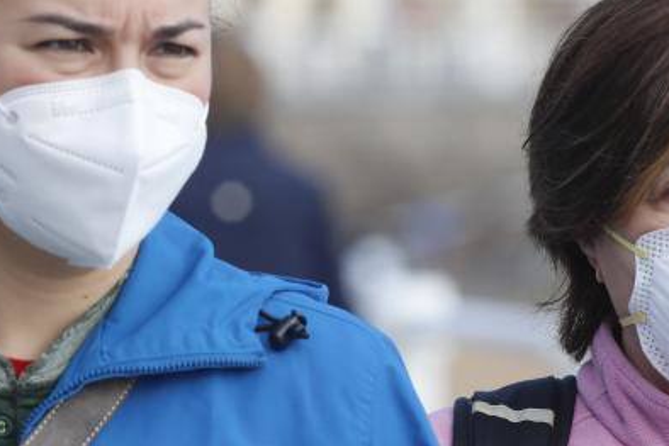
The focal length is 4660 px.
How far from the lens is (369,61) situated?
8002 centimetres

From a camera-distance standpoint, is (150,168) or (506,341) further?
(506,341)

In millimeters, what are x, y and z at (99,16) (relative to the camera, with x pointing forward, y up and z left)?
(5423, 241, 274)

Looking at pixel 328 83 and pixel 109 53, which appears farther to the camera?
pixel 328 83

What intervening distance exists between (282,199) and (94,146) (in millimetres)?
7378

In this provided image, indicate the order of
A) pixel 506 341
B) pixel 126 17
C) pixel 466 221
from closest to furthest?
1. pixel 126 17
2. pixel 506 341
3. pixel 466 221

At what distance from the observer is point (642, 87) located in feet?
19.7

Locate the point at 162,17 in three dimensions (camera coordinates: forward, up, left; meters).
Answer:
(5.46, 0.24, 0.20)

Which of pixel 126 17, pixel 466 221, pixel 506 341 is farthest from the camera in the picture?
pixel 466 221

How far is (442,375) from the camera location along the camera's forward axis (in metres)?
13.8

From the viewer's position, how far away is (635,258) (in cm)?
605

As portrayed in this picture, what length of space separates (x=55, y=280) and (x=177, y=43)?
1.11ft

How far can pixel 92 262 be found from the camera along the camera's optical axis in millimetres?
5565

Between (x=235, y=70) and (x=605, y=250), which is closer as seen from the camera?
(x=605, y=250)

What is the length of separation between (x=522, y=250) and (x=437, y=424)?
199ft

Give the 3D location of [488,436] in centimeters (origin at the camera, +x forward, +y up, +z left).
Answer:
(604, -28, -20)

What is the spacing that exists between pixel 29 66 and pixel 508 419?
0.94 m

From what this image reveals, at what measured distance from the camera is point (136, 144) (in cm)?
544

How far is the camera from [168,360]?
5.37m

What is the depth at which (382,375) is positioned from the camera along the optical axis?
17.9ft

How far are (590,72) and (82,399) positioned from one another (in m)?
1.07

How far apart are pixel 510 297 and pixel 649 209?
179ft

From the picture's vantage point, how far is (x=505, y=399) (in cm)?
621
